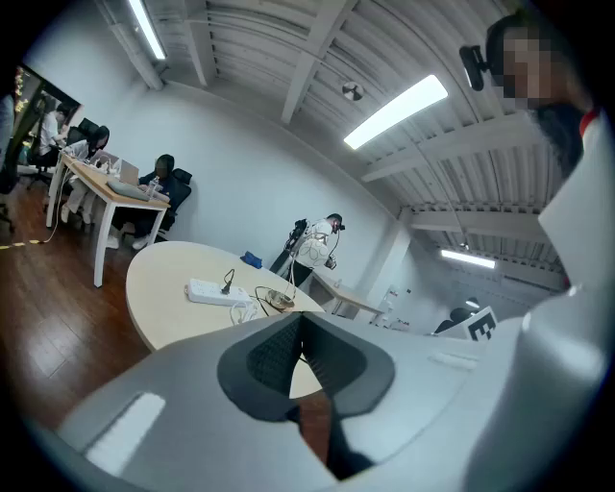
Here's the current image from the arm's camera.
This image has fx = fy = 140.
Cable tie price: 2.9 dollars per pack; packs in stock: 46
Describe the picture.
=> A fisheye view from a gripper shows a large white-walled room with a rounded table holding a white power strip and cables, with people sitting at desks and standing in the background.
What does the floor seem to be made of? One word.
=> Wood
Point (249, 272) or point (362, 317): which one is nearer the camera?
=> Point (249, 272)
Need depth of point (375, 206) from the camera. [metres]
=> Approximately 2.73 m
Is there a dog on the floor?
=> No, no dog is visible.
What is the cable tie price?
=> The cable ties cost 2.9 dollars per pack.
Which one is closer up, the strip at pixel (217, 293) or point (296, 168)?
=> The strip at pixel (217, 293)
